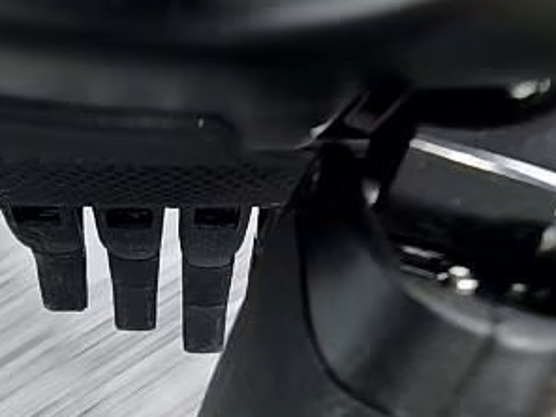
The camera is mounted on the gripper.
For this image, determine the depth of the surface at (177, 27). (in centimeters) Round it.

roughly 5 cm

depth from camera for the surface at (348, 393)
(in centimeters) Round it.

roughly 6 cm

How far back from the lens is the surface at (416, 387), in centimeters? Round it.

roughly 6 cm

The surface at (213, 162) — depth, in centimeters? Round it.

roughly 7 cm

